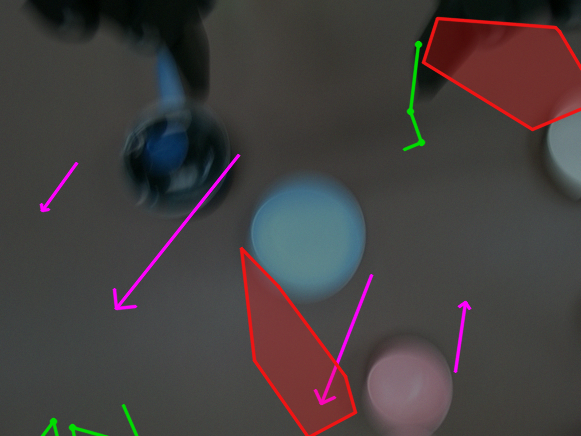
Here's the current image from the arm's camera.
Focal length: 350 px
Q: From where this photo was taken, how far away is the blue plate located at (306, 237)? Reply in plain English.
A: The range from the camera to the blue plate located at (306, 237) is 63.2cm.
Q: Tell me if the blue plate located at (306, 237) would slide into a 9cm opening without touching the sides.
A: no
